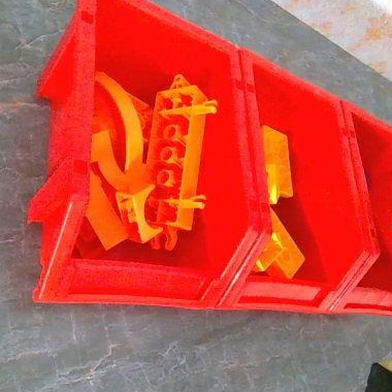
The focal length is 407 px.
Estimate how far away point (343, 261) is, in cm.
32.0
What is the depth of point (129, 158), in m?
0.25
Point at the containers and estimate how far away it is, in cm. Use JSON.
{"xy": [144, 285], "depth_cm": 23.9}
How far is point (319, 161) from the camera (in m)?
0.35
